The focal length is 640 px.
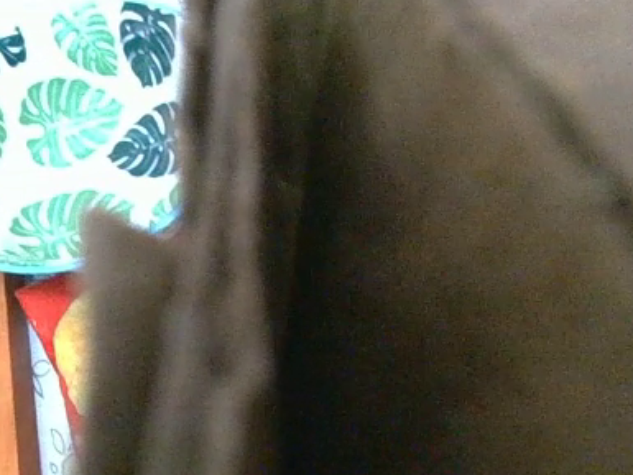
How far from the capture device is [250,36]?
26.9 centimetres

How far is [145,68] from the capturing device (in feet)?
0.864

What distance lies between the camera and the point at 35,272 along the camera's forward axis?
194mm

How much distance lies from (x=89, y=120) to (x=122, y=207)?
4.7 centimetres

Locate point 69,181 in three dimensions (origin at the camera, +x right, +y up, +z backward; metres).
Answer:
(-0.105, 0.024, -0.265)

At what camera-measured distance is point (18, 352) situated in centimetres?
22.5

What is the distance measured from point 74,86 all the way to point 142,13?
4.6 centimetres

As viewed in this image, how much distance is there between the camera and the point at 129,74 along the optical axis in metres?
0.268

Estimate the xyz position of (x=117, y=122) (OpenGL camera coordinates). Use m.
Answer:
(-0.087, 0.051, -0.275)

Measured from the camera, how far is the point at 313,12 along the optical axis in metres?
0.311

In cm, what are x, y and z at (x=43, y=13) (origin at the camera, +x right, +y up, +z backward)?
(-11.1, 9.1, -25.1)

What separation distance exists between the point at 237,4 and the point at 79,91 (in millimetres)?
78

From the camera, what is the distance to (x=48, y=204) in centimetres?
25.8

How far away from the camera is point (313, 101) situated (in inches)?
11.35

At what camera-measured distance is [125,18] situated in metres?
0.252
